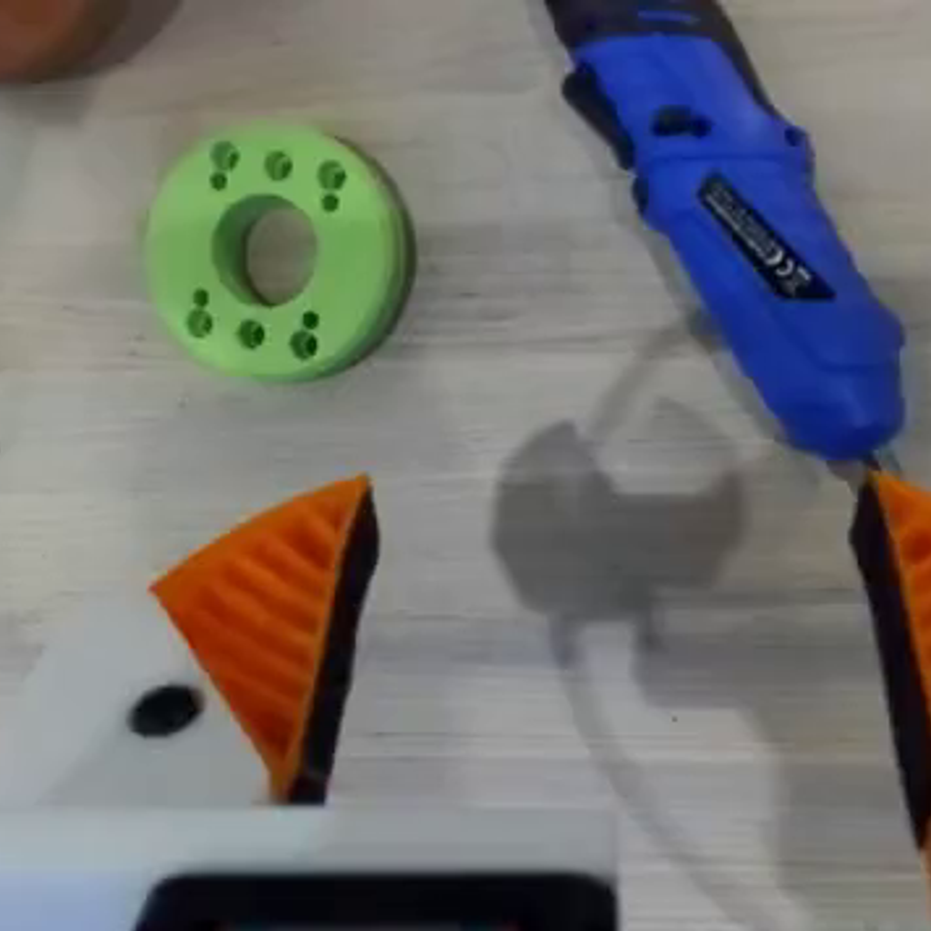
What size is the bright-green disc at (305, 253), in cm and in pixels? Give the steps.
Actual span ≈ 9.1 cm
Edge pixels: (147, 253), (409, 253)
Apparent span = 409 - 147 = 262 px
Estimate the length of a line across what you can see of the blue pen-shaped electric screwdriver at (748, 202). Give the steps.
Actual span ≈ 5.1 cm
Edge pixels: (674, 250), (813, 161)
Apparent span = √((813 - 674)² + (250 - 161)²) = 165 px
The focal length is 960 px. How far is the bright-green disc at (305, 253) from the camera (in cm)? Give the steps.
Distance = focal length · actual span / apparent span = 960 · 9.1 / 262 = 33.3 cm
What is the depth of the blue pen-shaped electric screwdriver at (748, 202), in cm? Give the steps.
Distance = focal length · actual span / apparent span = 960 · 5.1 / 165 = 29.7 cm
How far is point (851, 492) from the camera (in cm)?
32.6
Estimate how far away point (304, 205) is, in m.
0.321
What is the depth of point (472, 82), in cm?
33.3
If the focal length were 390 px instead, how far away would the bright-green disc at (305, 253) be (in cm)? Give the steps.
Distance = focal length · actual span / apparent span = 390 · 9.1 / 262 = 13.5 cm
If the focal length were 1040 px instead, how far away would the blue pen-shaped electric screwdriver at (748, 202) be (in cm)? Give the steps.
Distance = focal length · actual span / apparent span = 1040 · 5.1 / 165 = 32.1 cm
